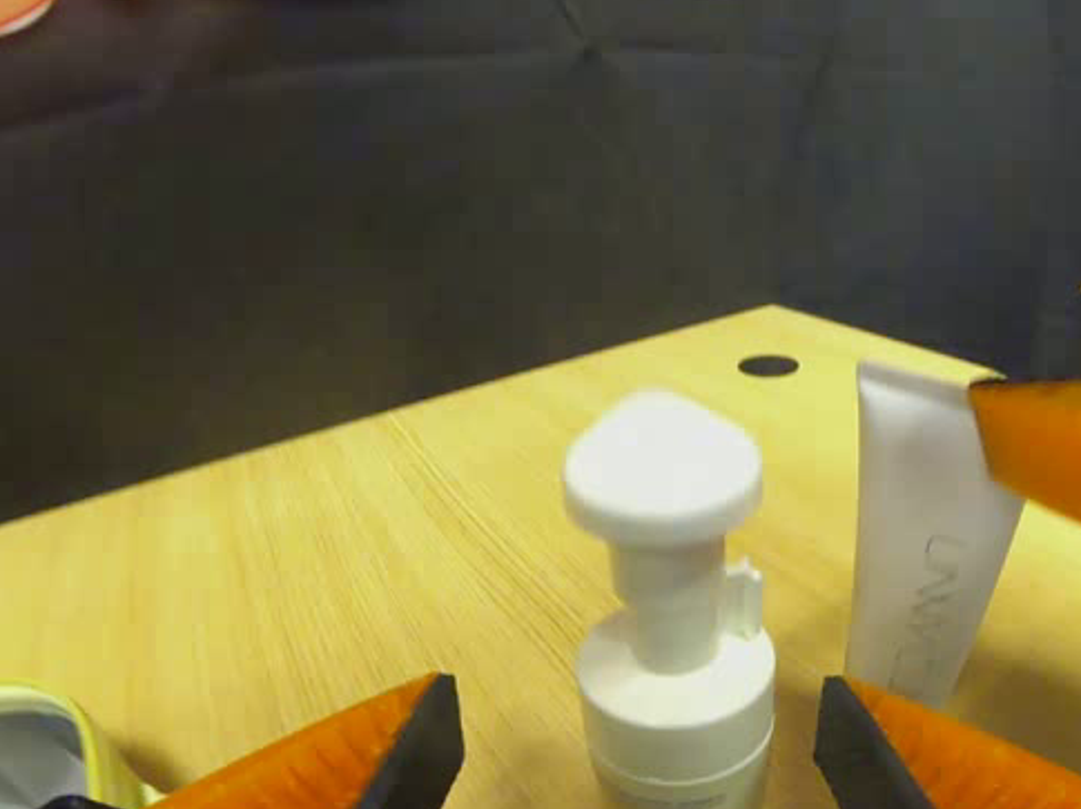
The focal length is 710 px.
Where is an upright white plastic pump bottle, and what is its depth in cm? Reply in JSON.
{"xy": [672, 638], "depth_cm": 12.9}
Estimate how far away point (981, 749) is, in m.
0.107
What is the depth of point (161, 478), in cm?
48.7
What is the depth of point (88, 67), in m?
0.333
